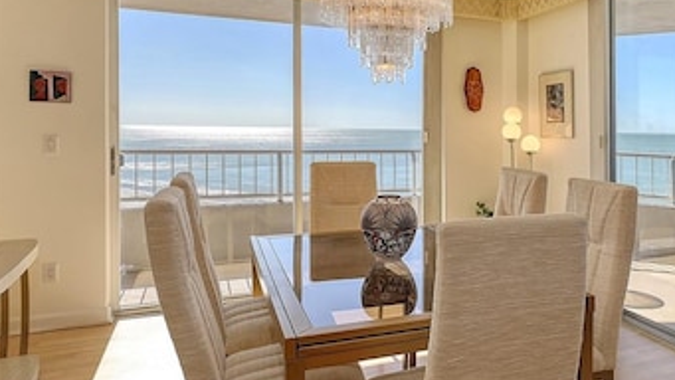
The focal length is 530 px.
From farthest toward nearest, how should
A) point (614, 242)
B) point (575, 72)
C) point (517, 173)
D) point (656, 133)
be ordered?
1. point (575, 72)
2. point (656, 133)
3. point (517, 173)
4. point (614, 242)

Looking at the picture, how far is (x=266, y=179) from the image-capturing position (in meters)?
4.49

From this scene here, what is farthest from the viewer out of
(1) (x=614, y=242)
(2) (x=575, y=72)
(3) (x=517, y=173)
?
(2) (x=575, y=72)

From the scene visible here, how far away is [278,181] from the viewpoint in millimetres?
4418

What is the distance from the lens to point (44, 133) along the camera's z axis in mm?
3662

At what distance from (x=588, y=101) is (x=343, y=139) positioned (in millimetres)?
1955

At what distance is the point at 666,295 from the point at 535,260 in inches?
105

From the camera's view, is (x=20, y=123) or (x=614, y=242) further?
(x=20, y=123)

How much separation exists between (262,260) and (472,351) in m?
1.29

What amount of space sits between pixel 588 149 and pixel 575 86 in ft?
1.69

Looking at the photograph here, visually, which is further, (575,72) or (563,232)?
(575,72)

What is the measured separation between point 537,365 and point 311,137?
10.0ft

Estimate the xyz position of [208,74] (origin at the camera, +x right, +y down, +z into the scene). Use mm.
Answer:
(-895, -859, 3998)

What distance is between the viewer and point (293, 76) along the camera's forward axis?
4079mm

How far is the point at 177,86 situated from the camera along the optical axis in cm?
398

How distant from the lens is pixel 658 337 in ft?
10.0

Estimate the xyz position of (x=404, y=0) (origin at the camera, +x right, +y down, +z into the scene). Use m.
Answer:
(0.29, -0.79, 2.12)

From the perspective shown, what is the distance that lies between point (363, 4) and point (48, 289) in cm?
285

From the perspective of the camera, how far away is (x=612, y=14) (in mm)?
3466

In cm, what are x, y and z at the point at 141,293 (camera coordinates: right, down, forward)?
(-138, 74, 428)

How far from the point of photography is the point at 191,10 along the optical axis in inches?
155

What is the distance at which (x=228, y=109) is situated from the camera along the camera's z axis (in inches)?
159

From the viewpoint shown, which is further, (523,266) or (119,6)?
(119,6)
